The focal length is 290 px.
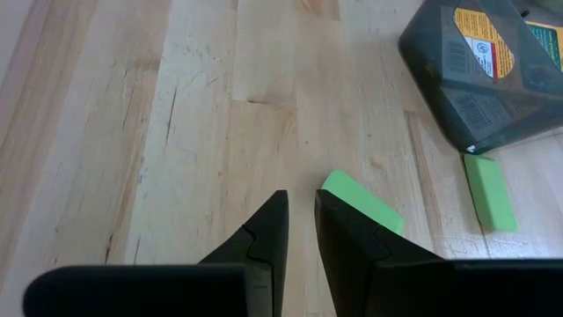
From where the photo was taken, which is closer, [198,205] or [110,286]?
[110,286]

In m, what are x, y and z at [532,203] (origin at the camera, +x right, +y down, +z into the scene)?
(0.195, 0.036, 0.219)

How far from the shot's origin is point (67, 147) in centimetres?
14.4

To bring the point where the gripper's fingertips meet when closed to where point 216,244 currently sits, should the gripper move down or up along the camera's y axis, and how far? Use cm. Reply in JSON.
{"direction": "down", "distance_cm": 2.6}

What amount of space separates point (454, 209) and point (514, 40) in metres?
0.11

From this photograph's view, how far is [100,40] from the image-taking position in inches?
6.81

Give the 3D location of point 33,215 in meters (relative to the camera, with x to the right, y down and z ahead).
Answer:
(-0.112, 0.026, 0.129)

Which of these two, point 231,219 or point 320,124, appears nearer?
point 231,219

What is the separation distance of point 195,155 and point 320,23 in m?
0.15

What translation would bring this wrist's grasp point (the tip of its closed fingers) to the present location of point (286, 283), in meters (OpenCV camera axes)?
(-0.007, 0.047, 0.038)

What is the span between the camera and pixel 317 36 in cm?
22.5

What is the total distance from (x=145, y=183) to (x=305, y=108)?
0.11 meters

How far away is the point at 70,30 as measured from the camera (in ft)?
0.56

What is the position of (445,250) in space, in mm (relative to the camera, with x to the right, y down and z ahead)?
(105, 59, 181)

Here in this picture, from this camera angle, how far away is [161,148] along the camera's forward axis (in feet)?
0.52

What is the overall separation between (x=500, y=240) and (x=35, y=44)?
0.32 metres

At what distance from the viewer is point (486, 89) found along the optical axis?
0.694ft

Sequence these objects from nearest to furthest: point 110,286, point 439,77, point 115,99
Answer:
point 110,286 < point 115,99 < point 439,77

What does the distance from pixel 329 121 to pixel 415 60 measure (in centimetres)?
10.2

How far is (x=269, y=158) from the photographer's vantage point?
17.3cm

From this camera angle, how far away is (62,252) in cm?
12.6

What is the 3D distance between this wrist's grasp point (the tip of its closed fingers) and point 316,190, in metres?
0.06

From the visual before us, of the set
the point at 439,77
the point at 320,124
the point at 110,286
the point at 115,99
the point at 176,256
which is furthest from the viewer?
the point at 439,77

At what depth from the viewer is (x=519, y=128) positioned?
0.19m

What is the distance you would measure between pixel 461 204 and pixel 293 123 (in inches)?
5.16

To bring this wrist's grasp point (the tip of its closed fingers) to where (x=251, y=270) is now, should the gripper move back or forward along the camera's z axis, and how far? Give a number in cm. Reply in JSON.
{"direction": "back", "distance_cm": 7.4}
